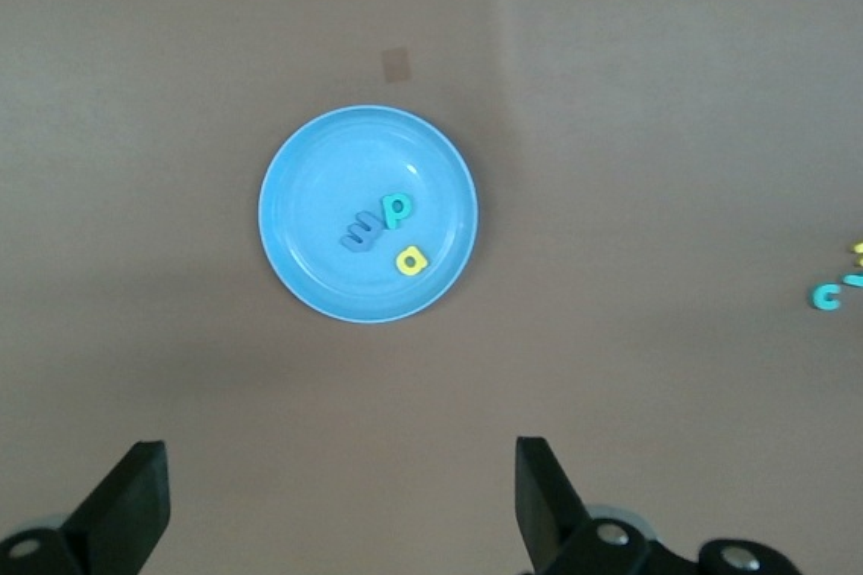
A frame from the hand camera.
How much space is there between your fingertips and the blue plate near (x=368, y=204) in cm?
39.5 cm
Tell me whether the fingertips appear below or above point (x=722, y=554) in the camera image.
above
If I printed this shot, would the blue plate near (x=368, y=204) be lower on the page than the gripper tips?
no
